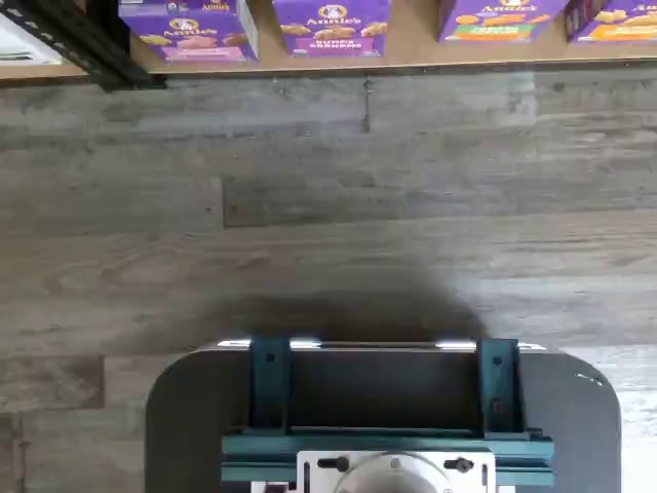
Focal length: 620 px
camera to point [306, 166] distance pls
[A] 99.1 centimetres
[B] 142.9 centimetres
A
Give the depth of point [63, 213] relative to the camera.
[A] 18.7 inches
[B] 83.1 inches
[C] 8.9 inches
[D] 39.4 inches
D
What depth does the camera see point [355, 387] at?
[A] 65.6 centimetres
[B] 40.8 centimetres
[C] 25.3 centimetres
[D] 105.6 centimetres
A
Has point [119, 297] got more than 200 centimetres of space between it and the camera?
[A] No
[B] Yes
A
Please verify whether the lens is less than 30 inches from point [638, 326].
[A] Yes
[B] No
B
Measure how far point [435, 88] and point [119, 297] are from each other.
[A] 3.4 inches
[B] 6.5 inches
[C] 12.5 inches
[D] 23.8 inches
D
